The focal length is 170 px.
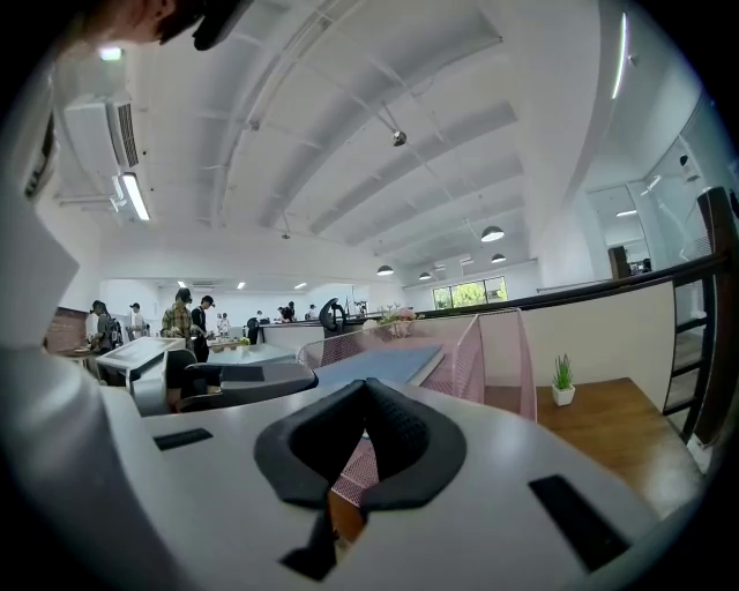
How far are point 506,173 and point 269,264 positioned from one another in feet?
19.613

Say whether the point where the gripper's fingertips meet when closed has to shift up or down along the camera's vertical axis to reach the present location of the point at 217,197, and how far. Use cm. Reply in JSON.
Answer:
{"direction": "up", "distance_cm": 178.7}

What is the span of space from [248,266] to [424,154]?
4.537 metres

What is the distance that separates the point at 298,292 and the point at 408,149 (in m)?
4.716

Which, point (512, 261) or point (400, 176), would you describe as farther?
point (512, 261)

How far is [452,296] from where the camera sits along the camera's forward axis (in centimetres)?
551.7

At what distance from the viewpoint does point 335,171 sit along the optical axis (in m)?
2.855

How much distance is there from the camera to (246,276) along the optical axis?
148.47 inches

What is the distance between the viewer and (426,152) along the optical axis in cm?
253.8

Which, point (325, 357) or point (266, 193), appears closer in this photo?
point (325, 357)

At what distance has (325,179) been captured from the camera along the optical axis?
118.72 inches

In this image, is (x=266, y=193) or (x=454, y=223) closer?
(x=266, y=193)

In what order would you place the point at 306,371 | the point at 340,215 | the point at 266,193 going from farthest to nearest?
the point at 340,215
the point at 266,193
the point at 306,371

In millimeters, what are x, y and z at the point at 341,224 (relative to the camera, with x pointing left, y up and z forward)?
(722, 1881, 4651)

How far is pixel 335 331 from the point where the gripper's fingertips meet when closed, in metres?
0.747

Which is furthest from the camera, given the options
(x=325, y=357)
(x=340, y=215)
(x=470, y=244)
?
(x=470, y=244)

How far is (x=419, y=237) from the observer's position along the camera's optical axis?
16.977 feet

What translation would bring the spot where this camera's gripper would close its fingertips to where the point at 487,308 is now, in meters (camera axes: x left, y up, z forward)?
(-0.452, -0.009, 0.462)

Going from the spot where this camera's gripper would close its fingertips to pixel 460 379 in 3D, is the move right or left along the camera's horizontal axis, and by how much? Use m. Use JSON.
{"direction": "right", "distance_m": 0.088}

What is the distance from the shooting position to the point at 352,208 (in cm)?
384.2

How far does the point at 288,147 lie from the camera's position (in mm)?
2092

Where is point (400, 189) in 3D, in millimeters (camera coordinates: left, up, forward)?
(-730, 2268, 3519)

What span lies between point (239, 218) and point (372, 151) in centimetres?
327.9

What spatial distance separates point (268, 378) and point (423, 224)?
5331 millimetres

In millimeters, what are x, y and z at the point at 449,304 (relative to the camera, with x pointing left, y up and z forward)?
(-2769, -408, 5529)

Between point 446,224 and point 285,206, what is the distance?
168.65 inches

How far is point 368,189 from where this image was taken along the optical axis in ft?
11.334
